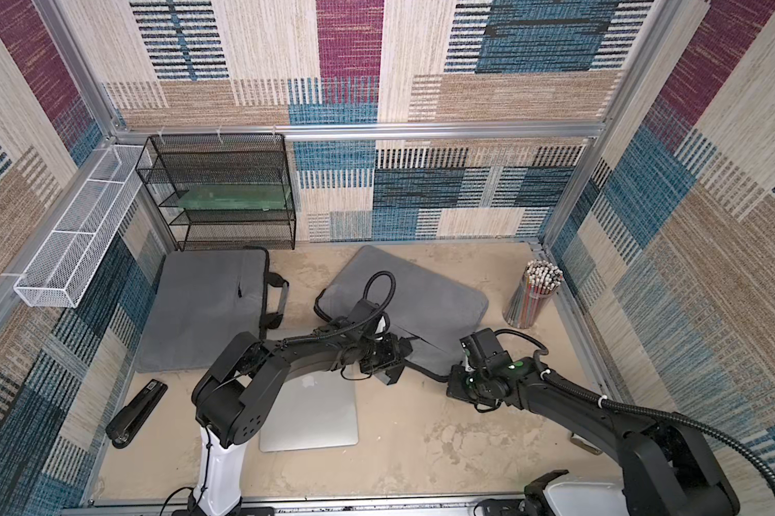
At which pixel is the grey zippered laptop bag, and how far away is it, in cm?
(202, 301), 107.4 cm
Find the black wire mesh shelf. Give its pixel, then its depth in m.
(214, 193), 0.997 m
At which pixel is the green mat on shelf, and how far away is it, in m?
(275, 197), 0.946 m
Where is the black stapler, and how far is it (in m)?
(123, 427), 0.846 m
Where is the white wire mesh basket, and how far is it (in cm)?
(53, 276), 71.1 cm
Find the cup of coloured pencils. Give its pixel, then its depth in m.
(540, 280), 0.902 m
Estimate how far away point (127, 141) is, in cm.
94.6
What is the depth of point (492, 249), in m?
1.231
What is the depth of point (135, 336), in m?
1.052
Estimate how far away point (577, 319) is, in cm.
110.7
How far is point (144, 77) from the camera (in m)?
0.859
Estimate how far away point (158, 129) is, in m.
0.939
